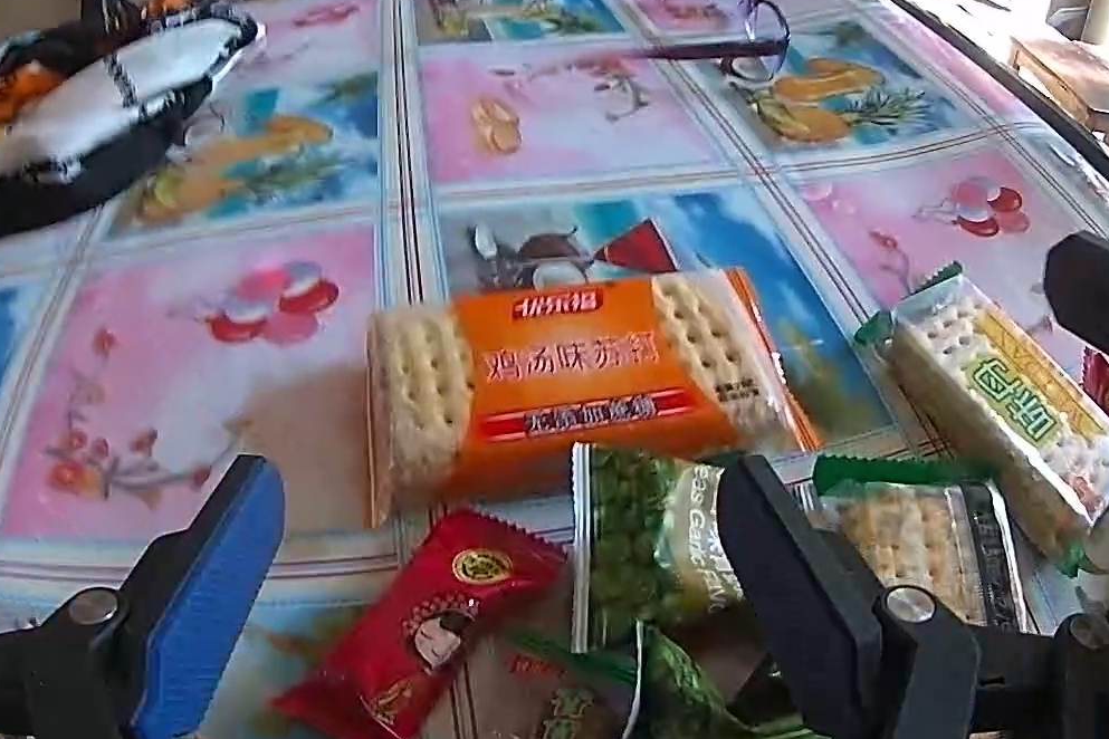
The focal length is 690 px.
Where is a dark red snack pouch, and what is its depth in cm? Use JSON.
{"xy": [390, 669], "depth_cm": 12.4}
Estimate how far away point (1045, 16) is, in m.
1.71
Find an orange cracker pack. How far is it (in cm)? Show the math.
Position in the image: (483, 386)
Edge pixels: (369, 419), (774, 349)
Span in the image = sqrt((774 - 369)^2 + (419 - 349)^2) = 411 px
True span: about 11.4 cm
Distance from the camera = focal length * true span / span in the image = 690 * 11.4 / 411 = 19.1 cm
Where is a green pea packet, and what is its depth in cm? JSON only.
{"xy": [650, 558], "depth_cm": 13.2}
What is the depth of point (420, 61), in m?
0.37
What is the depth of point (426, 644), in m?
0.13
